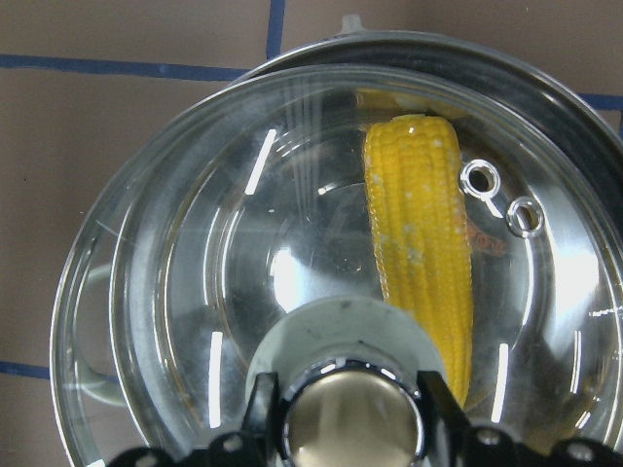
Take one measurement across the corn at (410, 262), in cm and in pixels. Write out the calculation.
Actual span ~ 4.7 cm
Endpoints: (377, 266), (469, 256)
Span in the image = sqrt((469 - 377)**2 + (266 - 256)**2) = 93 px
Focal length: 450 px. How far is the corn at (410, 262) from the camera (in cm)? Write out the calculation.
Depth = focal length * actual span / span in the image = 450 * 4.7 / 93 = 22.7 cm
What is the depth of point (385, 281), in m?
0.240
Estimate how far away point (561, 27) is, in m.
0.297
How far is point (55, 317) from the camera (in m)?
0.190
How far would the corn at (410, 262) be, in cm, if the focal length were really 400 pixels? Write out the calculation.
Depth = focal length * actual span / span in the image = 400 * 4.7 / 93 = 20.2 cm
